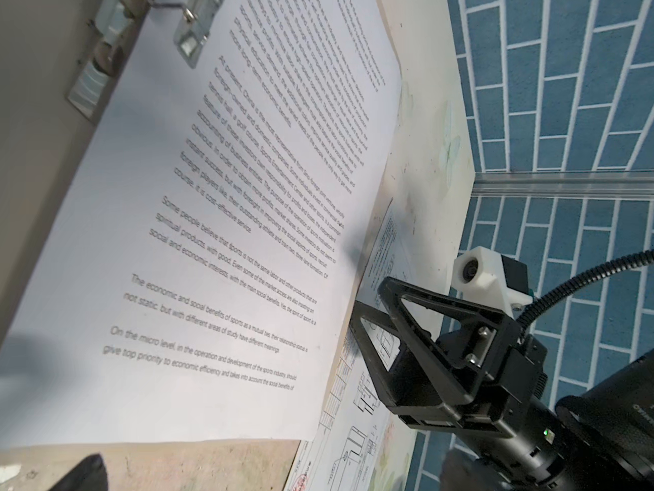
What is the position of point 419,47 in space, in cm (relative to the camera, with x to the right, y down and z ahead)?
(8.8, -18.4, 37.3)

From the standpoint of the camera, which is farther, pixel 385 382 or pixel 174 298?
pixel 385 382

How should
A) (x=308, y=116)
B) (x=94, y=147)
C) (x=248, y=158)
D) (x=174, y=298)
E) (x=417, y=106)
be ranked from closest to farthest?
(x=94, y=147), (x=174, y=298), (x=248, y=158), (x=308, y=116), (x=417, y=106)

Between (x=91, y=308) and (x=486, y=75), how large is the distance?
0.598m

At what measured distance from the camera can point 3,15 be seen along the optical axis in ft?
0.260

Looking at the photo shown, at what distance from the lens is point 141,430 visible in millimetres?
129

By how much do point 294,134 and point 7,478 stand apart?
189 mm

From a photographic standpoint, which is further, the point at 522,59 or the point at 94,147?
the point at 522,59

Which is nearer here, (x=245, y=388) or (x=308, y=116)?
(x=245, y=388)

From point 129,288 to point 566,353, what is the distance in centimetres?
71.2

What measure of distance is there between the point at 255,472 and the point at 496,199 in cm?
72.8

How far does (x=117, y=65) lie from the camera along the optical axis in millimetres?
107

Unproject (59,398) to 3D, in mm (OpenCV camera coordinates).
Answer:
(-91, 48, 99)

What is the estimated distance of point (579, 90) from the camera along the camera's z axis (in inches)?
21.56

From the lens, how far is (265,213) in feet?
0.609

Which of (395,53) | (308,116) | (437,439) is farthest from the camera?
(437,439)

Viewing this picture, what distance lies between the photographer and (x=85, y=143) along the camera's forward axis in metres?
0.100

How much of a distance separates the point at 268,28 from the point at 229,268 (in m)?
0.113

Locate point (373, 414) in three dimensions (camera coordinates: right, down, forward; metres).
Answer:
(0.051, 0.184, 0.394)

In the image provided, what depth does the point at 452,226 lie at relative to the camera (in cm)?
62.4

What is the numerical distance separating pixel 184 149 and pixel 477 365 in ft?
0.618

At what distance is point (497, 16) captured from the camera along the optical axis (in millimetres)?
473

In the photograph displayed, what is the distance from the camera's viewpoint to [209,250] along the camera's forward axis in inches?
6.00
